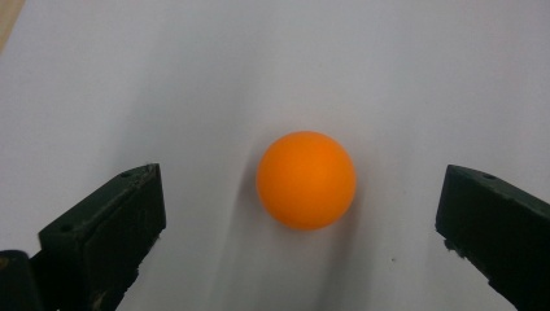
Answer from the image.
How wide do my fingers need to spread to hold the orange ball at column 306, row 171?
3.8 cm
From where this photo was taken, how far away is the orange ball at column 306, row 171?
10.2 cm
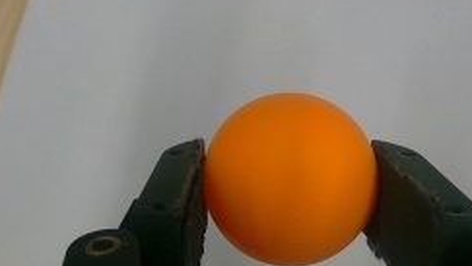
From where this photo was taken, how far away is the orange ball at column 288, row 162?
7.8 cm
